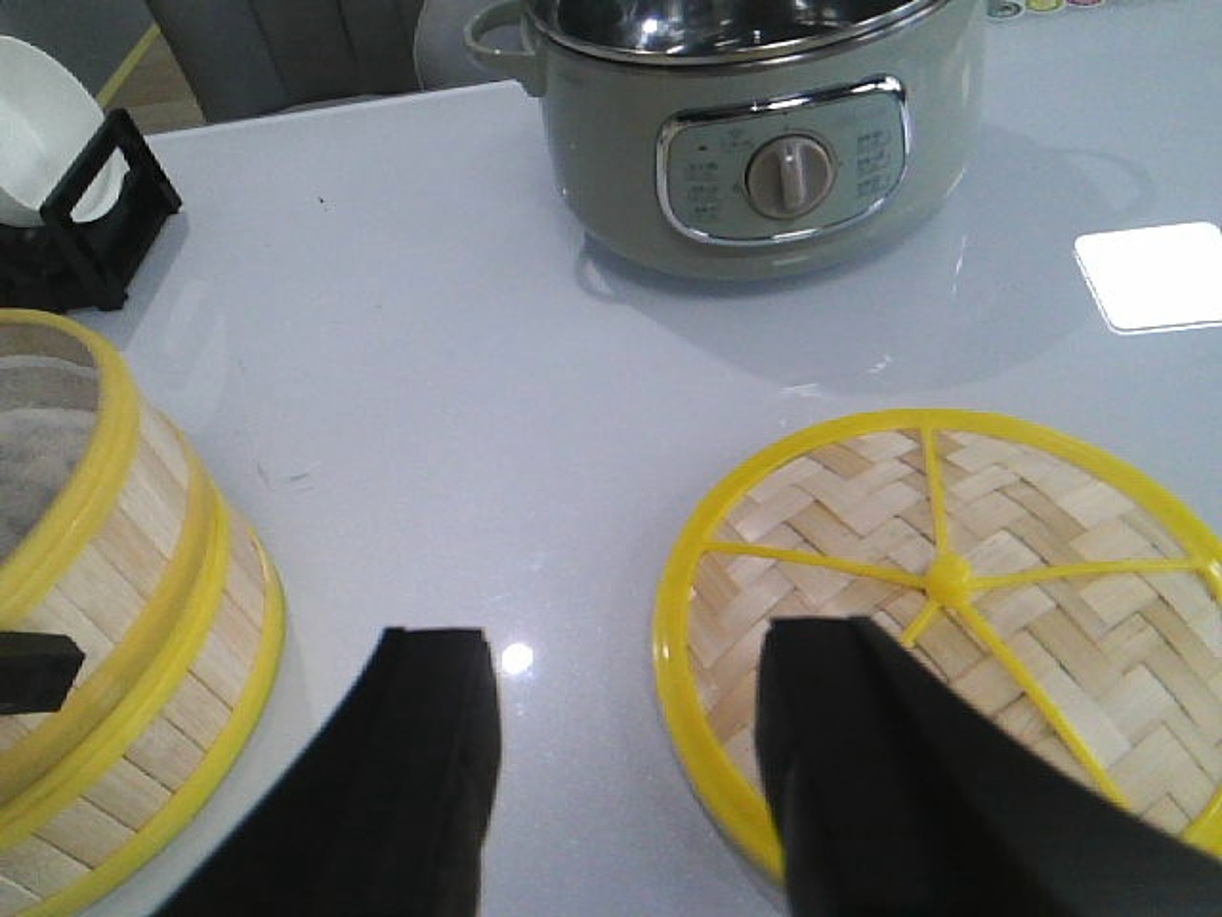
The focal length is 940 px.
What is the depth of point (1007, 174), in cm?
56.5
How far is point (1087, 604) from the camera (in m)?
0.34
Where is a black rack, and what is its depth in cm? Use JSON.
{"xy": [62, 266], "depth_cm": 61.0}
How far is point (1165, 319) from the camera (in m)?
0.47
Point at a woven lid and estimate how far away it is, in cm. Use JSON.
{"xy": [1033, 568], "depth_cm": 34.7}
